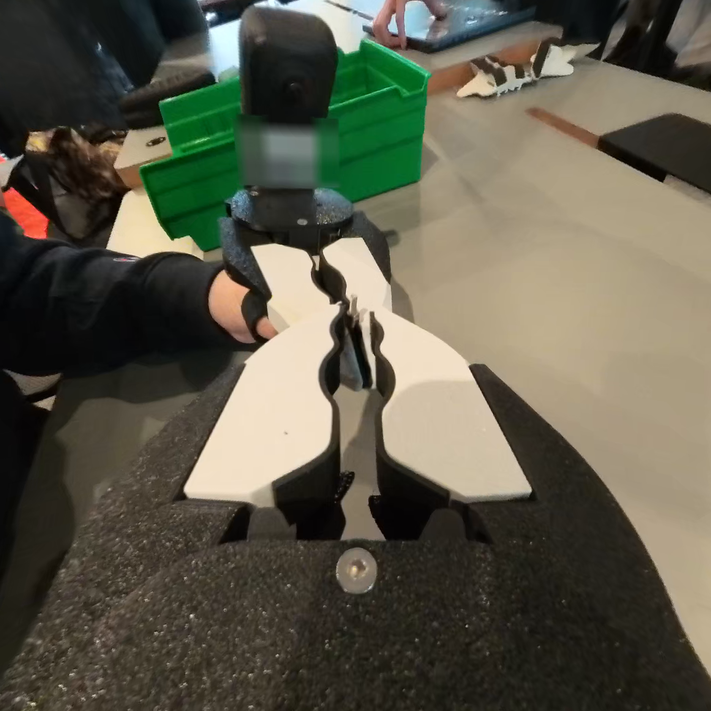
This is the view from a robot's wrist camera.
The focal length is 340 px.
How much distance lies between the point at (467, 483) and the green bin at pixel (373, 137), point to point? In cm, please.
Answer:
35.4 cm
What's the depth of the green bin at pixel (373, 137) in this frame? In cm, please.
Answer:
32.5 cm
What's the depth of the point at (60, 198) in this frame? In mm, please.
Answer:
910 mm
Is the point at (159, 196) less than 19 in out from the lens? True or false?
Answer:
True
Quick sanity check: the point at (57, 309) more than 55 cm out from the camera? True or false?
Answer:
False
